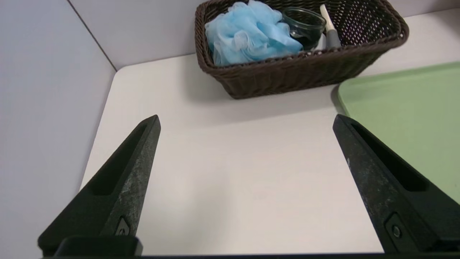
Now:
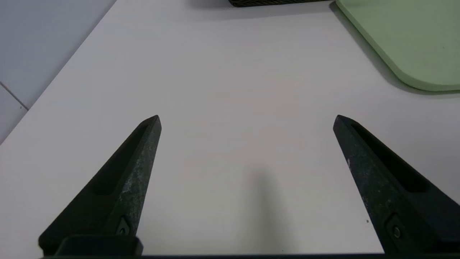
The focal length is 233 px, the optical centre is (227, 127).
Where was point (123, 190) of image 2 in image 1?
on the gripper
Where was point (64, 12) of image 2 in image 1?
[62, 149]
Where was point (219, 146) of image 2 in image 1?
out of view
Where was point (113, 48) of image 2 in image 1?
hidden
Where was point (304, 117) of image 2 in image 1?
out of view
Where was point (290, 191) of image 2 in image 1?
out of view
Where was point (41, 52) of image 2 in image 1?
[48, 212]
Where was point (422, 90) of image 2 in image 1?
hidden
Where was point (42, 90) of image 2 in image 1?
hidden
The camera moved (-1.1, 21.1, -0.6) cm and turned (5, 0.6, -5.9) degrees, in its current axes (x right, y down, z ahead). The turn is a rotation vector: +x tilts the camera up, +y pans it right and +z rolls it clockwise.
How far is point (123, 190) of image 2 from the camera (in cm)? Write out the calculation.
Match in image 1: it moves with the camera, so can't triangulate
Depth by eye ≈ 7.5 cm
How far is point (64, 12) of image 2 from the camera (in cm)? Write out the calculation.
Match in image 1: (62, 149)
Lens distortion: small
With the camera's turn undone = (62, 149) rotated by (-5, -0.6, 5.9) degrees = (54, 152)
Shift in y = 152 - 12 = 140 px
Pixels from centre = 152 - 127 = 25 px
Depth = (focal length * move down - pixels from centre * move ahead) / shift = (233 * 21.1 - 25 * (-0.6)) / 140 = (4916.3 - (-15)) / 140 = 4931.3 / 140 = 35.2 cm
